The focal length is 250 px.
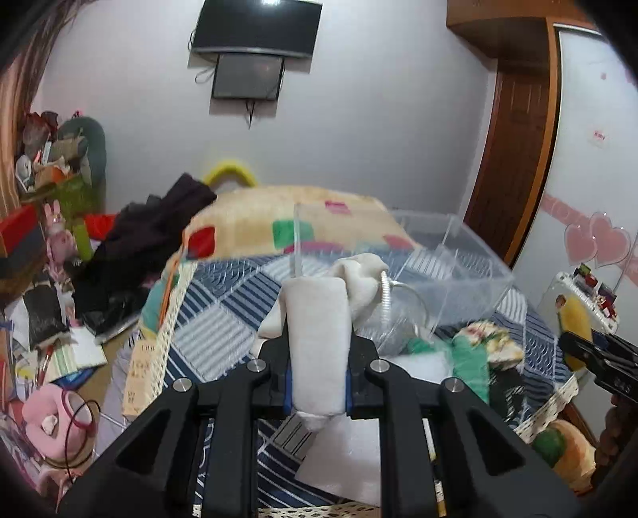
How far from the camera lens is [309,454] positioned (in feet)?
0.404

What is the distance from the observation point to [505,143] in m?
1.493

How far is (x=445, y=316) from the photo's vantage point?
24.8 cm

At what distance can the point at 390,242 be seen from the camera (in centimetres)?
37.0

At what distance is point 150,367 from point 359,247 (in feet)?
1.035

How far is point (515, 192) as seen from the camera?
1.480m

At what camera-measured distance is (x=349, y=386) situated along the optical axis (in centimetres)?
7.3

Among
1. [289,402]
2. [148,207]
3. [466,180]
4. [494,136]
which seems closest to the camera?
[289,402]

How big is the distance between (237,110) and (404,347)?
1508mm

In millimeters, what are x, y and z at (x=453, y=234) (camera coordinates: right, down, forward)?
(214, -36, 349)

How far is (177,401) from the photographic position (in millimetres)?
54

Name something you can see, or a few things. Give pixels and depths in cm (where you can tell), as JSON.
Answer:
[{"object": "blue-and-white checked bedspread", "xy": [223, 319], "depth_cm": 24.3}, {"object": "green knitted cloth", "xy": [471, 359], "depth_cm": 16.7}, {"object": "folded patchwork blanket", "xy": [279, 223], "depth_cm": 60.6}, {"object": "clear plastic box", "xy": [450, 271]}]

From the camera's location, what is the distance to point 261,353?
8.7 centimetres

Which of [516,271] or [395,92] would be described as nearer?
[516,271]

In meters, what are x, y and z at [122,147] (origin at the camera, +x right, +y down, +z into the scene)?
(-1.244, -0.694, 1.056)

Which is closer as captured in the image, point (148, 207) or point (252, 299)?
point (252, 299)

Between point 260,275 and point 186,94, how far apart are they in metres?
1.431

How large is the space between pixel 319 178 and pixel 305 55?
0.852m
